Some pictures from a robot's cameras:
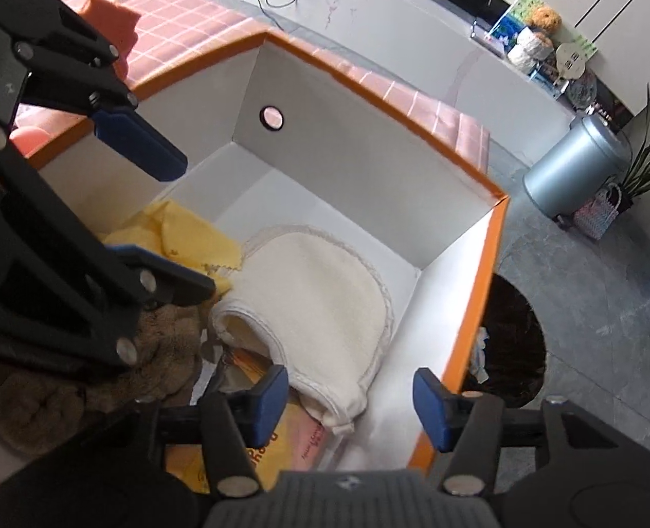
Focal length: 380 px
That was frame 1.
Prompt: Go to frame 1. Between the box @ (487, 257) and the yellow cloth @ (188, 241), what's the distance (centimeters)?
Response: 17.3

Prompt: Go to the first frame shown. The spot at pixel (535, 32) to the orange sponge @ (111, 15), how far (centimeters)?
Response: 142.9

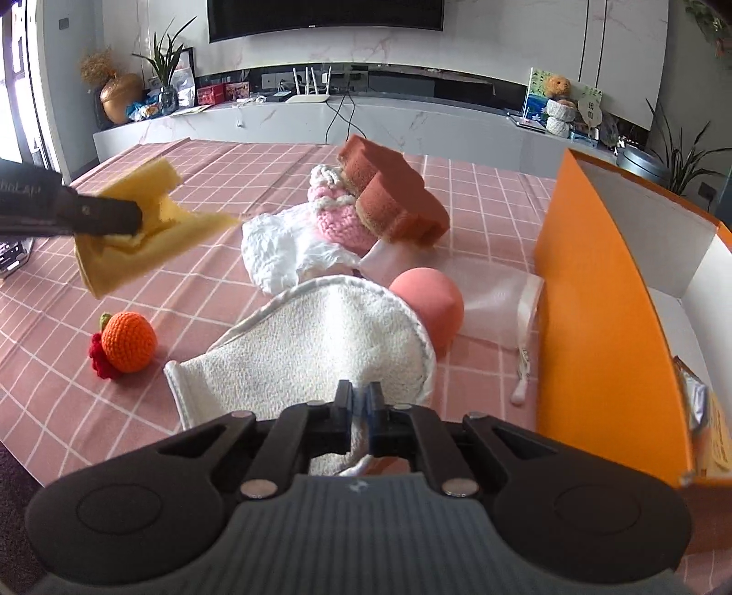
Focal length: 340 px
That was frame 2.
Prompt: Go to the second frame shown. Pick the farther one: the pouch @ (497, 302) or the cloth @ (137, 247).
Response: pouch

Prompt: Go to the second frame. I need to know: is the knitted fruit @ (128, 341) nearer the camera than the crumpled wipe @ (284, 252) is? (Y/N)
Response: Y

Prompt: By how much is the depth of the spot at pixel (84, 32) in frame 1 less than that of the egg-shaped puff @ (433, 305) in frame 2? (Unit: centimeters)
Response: 8.4

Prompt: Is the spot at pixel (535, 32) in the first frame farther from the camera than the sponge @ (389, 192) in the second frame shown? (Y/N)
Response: Y

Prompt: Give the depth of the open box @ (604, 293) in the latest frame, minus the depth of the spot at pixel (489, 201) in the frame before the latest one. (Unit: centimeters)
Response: -11.4

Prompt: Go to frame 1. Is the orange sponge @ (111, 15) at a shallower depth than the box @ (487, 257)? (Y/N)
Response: N

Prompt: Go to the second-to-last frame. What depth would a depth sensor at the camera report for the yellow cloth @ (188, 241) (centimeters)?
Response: 21.9

